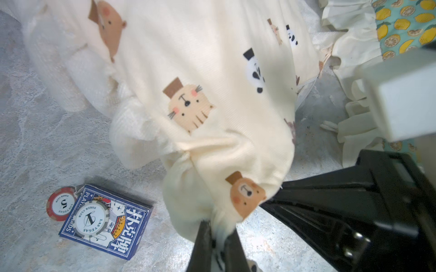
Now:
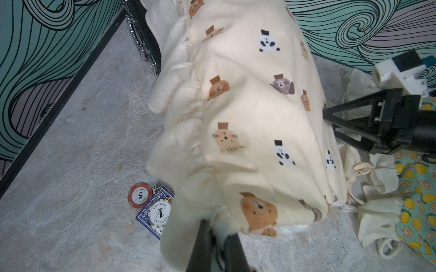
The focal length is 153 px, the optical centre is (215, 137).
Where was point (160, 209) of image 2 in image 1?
[88, 214]
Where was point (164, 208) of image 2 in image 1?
[94, 212]
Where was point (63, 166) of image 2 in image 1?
out of view
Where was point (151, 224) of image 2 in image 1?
[81, 236]
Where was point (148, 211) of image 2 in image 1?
[72, 221]
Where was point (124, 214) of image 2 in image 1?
[50, 232]
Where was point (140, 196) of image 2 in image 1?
[64, 205]
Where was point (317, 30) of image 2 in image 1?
out of view
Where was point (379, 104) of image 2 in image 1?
moved
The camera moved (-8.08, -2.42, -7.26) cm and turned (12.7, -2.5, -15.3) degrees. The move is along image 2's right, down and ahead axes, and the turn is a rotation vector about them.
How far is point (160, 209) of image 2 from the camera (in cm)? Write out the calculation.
Same point in image 1: (88, 214)
Lens distortion: small, but non-square pixels can throw off triangulation
Depth by eye ~ 24.6 cm
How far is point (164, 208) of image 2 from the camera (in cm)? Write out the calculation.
Same point in image 1: (94, 212)
Lens distortion: small, but non-square pixels can throw off triangulation
Depth by eye ~ 24.8 cm
